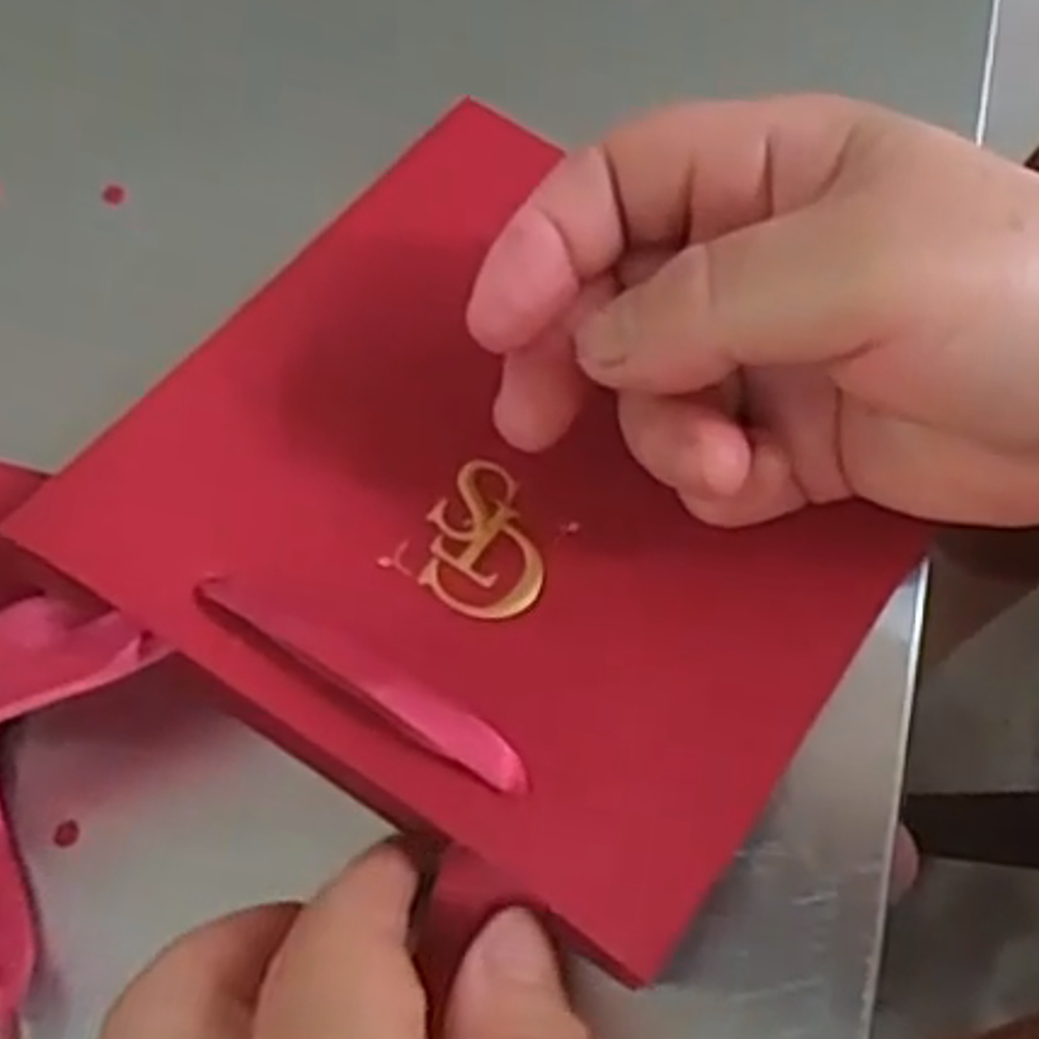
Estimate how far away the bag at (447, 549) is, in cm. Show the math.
Endpoints: (199, 342), (771, 797)
Physical size ≈ 14.3 cm
Apparent size = √((771 − 199)² + (797 − 342)²) = 731 px
Focal length ≈ 1350 px
Depth = focal length × physical size ÷ apparent size = 1350 × 14.3 ÷ 731 = 26.4 cm
